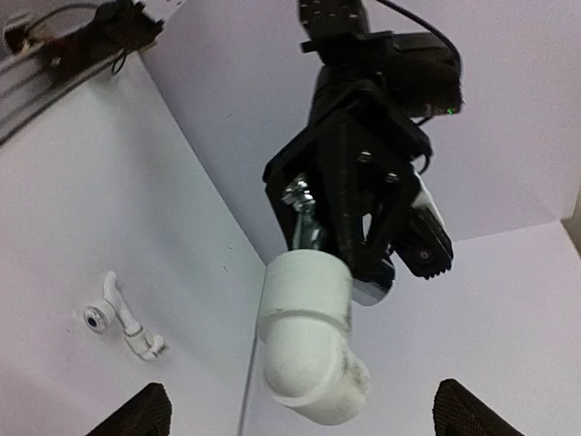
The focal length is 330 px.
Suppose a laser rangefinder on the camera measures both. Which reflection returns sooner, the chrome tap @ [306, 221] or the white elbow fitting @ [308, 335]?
the white elbow fitting

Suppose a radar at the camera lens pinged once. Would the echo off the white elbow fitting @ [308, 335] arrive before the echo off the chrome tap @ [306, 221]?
yes

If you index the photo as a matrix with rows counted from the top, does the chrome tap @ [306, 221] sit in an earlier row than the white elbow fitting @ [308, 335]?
yes

